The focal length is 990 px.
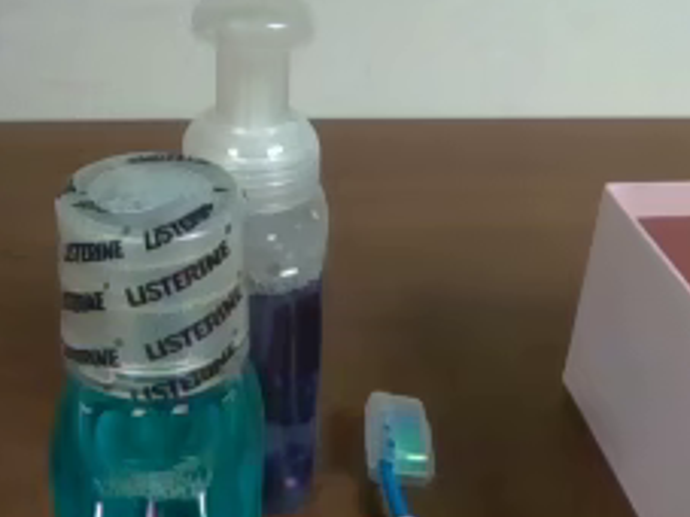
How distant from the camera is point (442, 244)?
0.508m

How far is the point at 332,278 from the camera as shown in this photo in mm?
476

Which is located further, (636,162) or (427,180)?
(636,162)

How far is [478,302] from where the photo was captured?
1.523ft

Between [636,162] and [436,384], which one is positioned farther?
[636,162]

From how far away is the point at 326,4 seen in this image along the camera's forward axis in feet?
1.967

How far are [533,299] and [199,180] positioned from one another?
321 mm

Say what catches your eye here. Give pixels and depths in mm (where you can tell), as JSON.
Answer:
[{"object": "teal mouthwash bottle", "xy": [153, 482], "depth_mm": 166}, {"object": "clear spray bottle", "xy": [259, 208]}]

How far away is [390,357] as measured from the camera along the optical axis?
42.3 centimetres

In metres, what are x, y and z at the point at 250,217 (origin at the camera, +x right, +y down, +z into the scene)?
(-0.027, -0.012, 0.296)

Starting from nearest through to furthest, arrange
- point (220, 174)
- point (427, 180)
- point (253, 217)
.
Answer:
point (220, 174) < point (253, 217) < point (427, 180)

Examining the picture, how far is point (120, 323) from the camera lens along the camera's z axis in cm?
16.2

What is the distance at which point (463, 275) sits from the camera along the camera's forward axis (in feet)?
1.583

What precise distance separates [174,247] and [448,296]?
1.049 ft

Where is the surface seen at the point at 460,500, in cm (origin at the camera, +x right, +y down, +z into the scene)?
(4.2, 8.6, 35.4)

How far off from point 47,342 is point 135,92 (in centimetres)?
23.3

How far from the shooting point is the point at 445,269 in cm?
48.7

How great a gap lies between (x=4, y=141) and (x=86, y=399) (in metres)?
0.443
